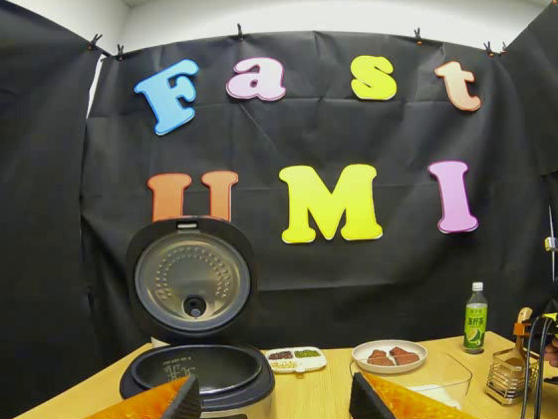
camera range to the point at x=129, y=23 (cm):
125.7
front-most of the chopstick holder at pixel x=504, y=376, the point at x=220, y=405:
point at x=220, y=405
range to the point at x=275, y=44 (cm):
113.9
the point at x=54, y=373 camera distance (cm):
68.3
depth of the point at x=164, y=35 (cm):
117.5
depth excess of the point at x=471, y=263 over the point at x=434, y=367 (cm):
34.0
